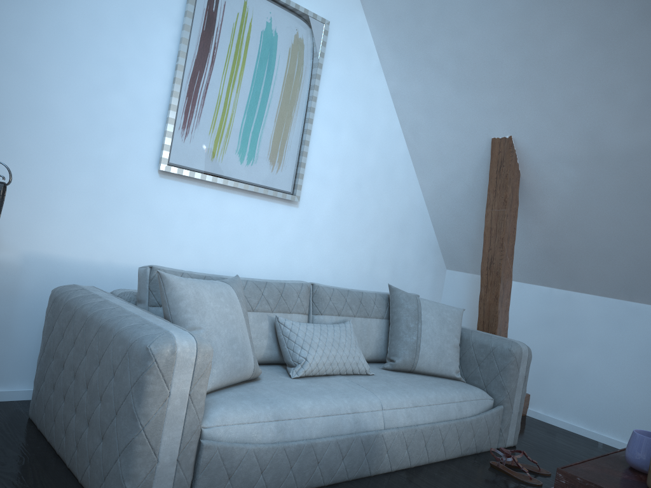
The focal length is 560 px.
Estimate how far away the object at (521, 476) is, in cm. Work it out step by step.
Edge pixels: (491, 461), (541, 485)
Real size ≈ 27.9 cm
Size in the image = √((541 − 491)² + (485 − 461)²) = 55 px
Distance = focal length × real size ÷ size in the image = 560 × 27.9 ÷ 55 = 284.1 cm
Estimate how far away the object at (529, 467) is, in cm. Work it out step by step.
Edge pixels: (497, 449), (550, 475)
Real size ≈ 31.2 cm
Size in the image = √((550 − 497)² + (475 − 449)²) = 59 px
Distance = focal length × real size ÷ size in the image = 560 × 31.2 ÷ 59 = 296.1 cm
